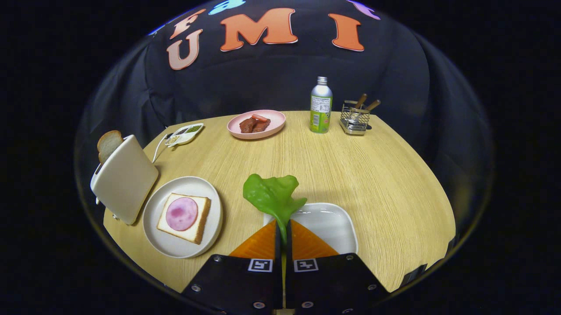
- Next, the distance between the spot at pixel (x=257, y=167) and the spot at pixel (x=306, y=189). I need it in millimetres. Return JSON.
- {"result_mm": 133}
- I'd like to know the distance between the spot at pixel (x=253, y=193) and the white tray @ (x=333, y=223). I need it in millimetres. Return JSON.
- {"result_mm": 144}
- Point to the leafy greens, then give the depth in millimetres. Return JSON.
- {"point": [272, 194], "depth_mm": 156}
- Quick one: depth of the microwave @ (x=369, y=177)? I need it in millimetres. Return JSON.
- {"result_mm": null}
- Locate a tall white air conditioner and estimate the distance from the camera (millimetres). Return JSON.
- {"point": null, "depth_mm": null}
